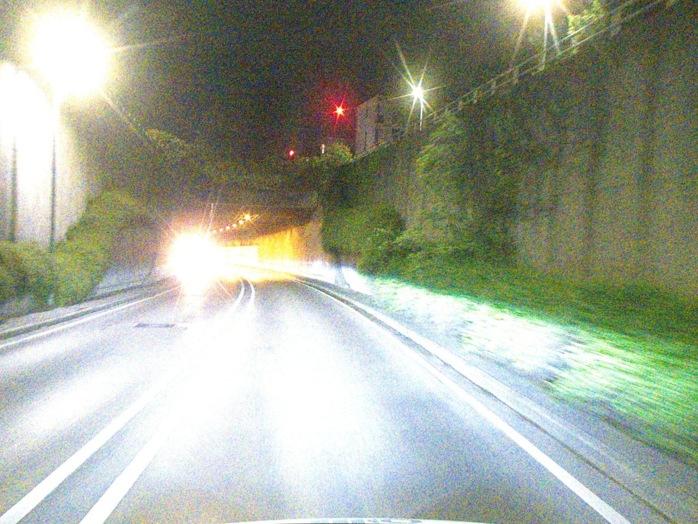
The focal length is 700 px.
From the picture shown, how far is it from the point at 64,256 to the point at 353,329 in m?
8.97

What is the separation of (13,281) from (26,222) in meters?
4.72

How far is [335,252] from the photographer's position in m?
37.9

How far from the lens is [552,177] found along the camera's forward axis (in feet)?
39.6

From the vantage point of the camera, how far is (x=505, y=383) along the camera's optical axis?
822cm

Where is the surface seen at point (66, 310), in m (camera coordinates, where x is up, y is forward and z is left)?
(-1.08, 16.41, 6.66)

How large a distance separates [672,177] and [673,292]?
164 cm

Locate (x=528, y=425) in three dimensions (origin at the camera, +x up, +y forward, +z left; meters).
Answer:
(-1.47, 6.71, -1.69)

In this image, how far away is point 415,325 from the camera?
15.3m

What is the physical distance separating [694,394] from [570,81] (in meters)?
7.46

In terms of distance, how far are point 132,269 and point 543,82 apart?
20823 millimetres

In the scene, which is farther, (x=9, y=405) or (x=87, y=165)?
(x=87, y=165)

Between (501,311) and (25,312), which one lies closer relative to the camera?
(501,311)

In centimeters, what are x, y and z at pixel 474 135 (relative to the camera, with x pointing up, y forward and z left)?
(296, 1731, -307)

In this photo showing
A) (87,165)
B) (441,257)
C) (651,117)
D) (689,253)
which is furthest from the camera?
(87,165)

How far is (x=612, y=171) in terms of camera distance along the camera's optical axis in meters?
9.89

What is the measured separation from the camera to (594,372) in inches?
267

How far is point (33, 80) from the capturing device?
61.0ft

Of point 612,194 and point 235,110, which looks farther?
point 235,110

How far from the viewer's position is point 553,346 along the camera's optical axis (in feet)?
26.5

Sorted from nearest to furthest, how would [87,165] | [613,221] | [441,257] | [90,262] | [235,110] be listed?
[613,221], [441,257], [90,262], [87,165], [235,110]

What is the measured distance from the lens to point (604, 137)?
10.2 metres

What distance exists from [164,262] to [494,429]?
116ft
